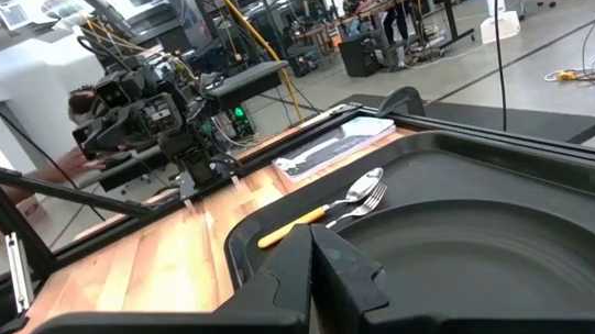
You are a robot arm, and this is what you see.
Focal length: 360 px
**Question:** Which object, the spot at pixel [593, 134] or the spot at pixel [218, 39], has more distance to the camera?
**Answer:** the spot at pixel [593, 134]

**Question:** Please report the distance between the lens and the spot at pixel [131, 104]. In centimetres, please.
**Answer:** 53.7 cm

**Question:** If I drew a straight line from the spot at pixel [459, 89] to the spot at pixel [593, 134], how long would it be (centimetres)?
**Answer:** 144.6 cm

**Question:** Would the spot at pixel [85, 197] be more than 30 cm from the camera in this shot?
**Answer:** yes

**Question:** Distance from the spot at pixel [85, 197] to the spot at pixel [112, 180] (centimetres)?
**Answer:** 47.2 cm

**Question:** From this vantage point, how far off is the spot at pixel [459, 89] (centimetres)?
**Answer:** 330.3 cm

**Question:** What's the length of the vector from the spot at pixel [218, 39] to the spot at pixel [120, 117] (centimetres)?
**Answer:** 65.6 cm

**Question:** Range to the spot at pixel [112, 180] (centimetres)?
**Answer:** 111.4 cm

